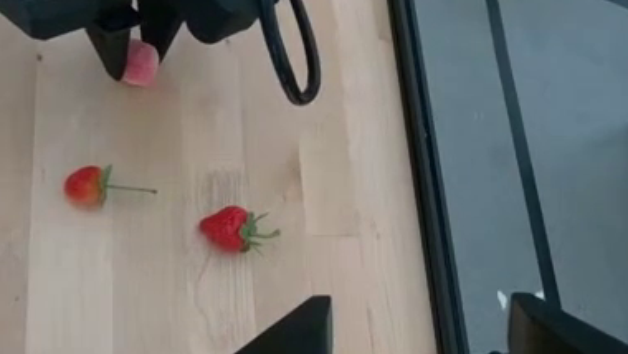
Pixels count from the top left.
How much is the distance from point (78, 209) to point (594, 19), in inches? About 106.5 in apart.
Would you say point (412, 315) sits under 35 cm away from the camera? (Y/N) N
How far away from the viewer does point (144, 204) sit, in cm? I'd say 38.3 cm.
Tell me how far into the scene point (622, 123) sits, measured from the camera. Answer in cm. Its depth is about 229.4 cm.
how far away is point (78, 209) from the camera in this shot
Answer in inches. It's about 14.3 in away.
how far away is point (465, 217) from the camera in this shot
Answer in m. Somewhere near 1.681 m.
